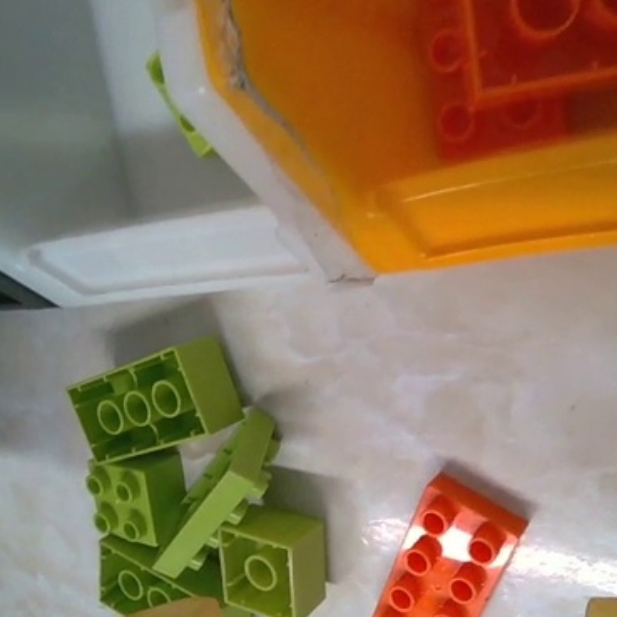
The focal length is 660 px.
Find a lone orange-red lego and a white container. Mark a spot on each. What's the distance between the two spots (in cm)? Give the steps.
Lone orange-red lego: at (448, 569), depth ≈ 20.5 cm
White container: at (17, 124), depth ≈ 19.6 cm
Difference in the image plane ≈ 18.9 cm
Depth difference = 20.5 - 19.6 = 0.9 cm
Distance = √(difference in the image plane² + depth difference²) = √(18.9² + 0.9²) = 18.9 cm
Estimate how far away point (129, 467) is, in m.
0.25
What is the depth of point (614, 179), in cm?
12.3
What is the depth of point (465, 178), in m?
0.13
